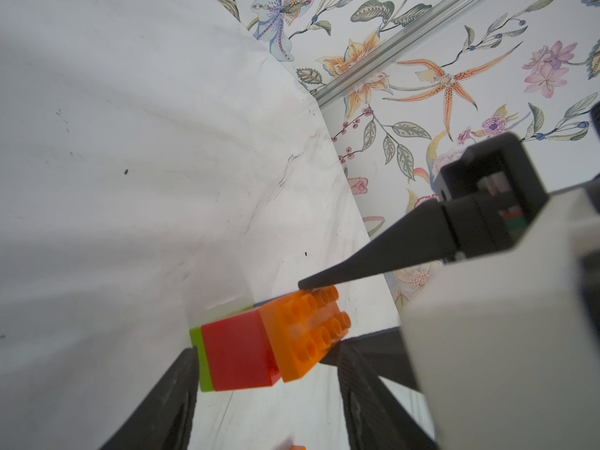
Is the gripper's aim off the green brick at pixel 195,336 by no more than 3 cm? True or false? false
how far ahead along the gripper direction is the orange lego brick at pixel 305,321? 2.1 cm
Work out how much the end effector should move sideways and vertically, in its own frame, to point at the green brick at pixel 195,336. left 4.2 cm and down 2.9 cm
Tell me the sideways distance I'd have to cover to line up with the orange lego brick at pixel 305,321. right 1.6 cm
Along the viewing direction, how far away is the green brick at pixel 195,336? 13.9 cm
